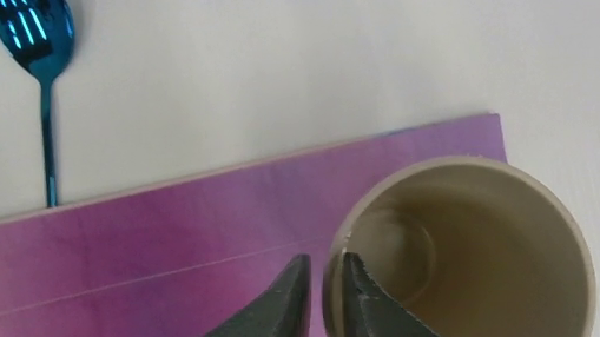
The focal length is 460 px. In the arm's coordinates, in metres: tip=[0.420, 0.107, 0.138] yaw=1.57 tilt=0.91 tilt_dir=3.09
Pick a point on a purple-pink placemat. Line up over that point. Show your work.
Purple-pink placemat: at (146, 269)
Where the gripper would land: (314, 241)
Offset right in the image ≈ -0.092 m
Offset up in the image ≈ -0.016 m
Image right, in the arm's axes = (cos(yaw), sin(yaw)) = (cos(1.57), sin(1.57)) = (0.001, 1.000)
Image up, in the arm's axes = (-sin(yaw), cos(yaw)) = (-1.000, 0.001)
Move = offset right * image right + offset up * image up = -0.092 * (0.001, 1.000) + (-0.016) * (-1.000, 0.001) = (0.016, -0.092) m
Target = tip + move = (0.420, 0.107) + (0.016, -0.092) = (0.436, 0.015) m
Length of the move = sqrt(0.016^2 + (-0.092)^2) = 0.093 m
Lined up already (within 0.02 m)? 0.093 >= 0.02, so no
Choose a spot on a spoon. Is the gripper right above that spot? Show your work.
Spoon: at (32, 15)
Where the gripper would land: (314, 241)
Offset right in the image ≈ -0.143 m
Offset up in the image ≈ 0.114 m
Image right, in the arm's axes = (cos(yaw), sin(yaw)) = (cos(1.57), sin(1.57)) = (0.001, 1.000)
Image up, in the arm's axes = (-sin(yaw), cos(yaw)) = (-1.000, 0.001)
Move = offset right * image right + offset up * image up = -0.143 * (0.001, 1.000) + 0.114 * (-1.000, 0.001) = (-0.114, -0.143) m
Target = tip + move = (0.420, 0.107) + (-0.114, -0.143) = (0.306, -0.036) m
Length of the move = sqrt((-0.114)^2 + (-0.143)^2) = 0.183 m
Lined up (within 0.02 m)? 0.183 >= 0.02, so no
